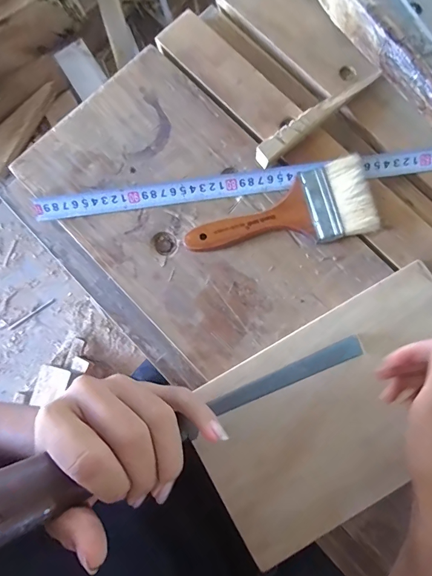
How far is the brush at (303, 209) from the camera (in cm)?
34.8
